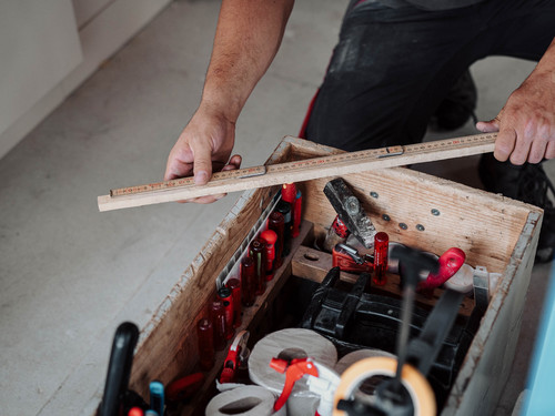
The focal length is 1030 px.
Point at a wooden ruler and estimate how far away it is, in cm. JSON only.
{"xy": [298, 170], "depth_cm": 139.6}
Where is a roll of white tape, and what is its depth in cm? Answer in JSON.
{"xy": [360, 357], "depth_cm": 126.1}
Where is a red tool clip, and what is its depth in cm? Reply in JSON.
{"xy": [234, 357], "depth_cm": 130.9}
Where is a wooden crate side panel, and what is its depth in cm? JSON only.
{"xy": [194, 293], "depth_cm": 131.3}
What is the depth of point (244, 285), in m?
1.425
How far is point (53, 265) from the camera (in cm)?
191.2
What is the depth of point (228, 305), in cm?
135.6
